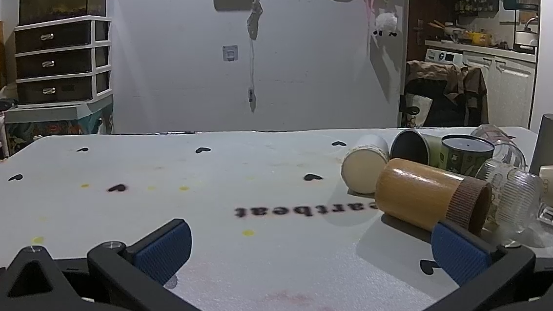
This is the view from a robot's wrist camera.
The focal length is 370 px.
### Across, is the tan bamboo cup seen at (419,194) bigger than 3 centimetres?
yes

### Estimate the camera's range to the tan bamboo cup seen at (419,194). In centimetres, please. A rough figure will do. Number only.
37

